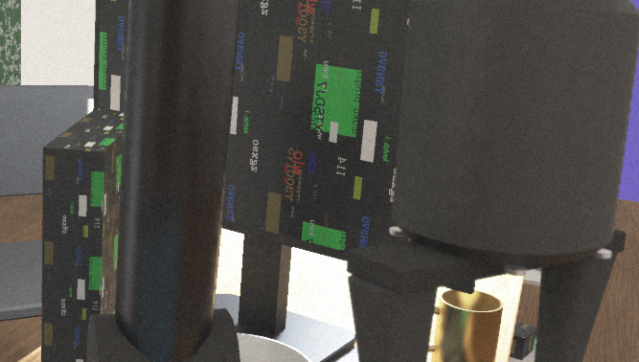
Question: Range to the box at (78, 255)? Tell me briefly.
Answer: I'd say 31.0 in.

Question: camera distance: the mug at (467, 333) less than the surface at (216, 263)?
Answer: Nope.

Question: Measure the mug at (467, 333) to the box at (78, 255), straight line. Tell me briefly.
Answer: I get 18.7 in.

